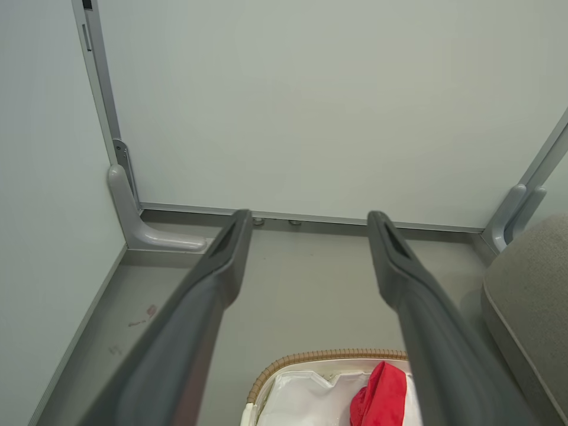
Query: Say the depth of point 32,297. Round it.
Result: 36 cm
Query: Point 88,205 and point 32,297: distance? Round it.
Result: 15 cm
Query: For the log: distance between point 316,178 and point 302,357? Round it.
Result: 40 cm
